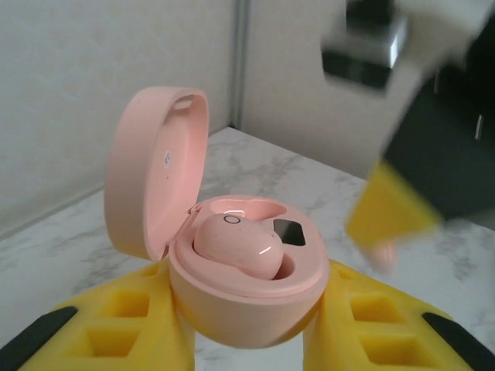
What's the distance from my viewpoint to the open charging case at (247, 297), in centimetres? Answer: Roughly 5.8 centimetres.
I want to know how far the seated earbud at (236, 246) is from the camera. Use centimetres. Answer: Roughly 6.6 centimetres.
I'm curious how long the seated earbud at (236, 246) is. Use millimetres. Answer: Roughly 21 millimetres.
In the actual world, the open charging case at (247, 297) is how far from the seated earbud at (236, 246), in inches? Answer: Roughly 0.5 inches.
